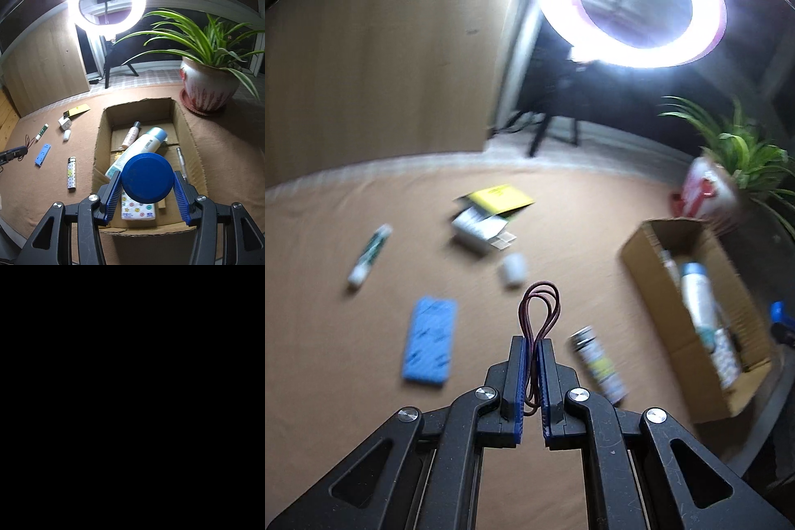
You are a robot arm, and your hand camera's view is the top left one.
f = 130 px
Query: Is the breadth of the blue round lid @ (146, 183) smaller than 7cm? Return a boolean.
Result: true
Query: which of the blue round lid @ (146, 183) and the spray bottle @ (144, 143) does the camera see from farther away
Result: spray bottle
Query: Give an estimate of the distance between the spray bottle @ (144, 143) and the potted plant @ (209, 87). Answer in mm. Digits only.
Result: 186
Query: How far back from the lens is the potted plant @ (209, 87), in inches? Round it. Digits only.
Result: 9
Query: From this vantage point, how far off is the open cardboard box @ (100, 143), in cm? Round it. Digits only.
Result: 24
